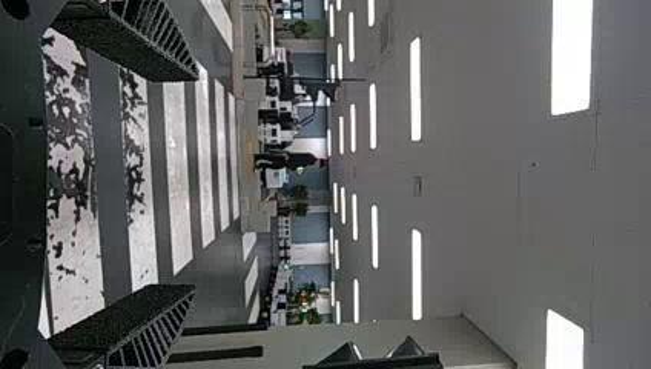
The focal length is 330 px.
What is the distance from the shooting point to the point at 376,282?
7.003m

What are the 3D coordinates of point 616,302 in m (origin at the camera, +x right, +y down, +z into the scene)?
(1.430, 0.587, 1.624)

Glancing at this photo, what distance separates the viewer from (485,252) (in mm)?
2774

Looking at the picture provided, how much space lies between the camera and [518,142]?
91.08 inches

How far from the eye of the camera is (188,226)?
3.530 m

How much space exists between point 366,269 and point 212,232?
458.2cm

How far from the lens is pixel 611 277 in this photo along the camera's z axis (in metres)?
1.638

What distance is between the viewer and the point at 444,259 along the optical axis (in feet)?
11.817

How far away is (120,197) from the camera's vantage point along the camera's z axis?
2.221m

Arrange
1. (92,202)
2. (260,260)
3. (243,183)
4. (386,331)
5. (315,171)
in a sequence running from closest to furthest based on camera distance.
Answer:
(92,202) → (386,331) → (243,183) → (260,260) → (315,171)

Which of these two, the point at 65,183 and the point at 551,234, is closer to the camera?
the point at 65,183

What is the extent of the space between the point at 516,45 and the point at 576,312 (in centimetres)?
175.2

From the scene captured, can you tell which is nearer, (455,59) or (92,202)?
(92,202)

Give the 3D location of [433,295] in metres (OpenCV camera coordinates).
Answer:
(1.276, 1.336, 3.922)

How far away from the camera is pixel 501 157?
2522 millimetres

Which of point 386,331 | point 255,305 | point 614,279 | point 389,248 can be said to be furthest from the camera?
point 255,305

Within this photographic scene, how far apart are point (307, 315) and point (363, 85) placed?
28.901 ft

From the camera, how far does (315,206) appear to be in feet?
53.573

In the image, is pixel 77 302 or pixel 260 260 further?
pixel 260 260

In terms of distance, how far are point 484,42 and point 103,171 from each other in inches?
116.12

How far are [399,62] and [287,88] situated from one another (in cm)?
606.0

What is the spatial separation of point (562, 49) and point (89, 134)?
277.0cm

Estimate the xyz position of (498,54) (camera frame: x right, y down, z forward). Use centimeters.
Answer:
(131.3, -97.8, 251.7)
